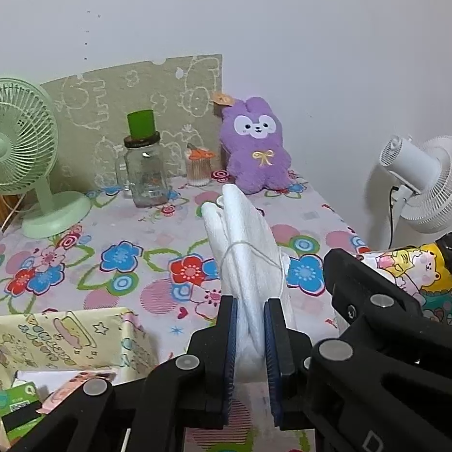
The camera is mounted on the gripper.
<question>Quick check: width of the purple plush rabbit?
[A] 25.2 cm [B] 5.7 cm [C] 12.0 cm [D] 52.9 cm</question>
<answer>C</answer>
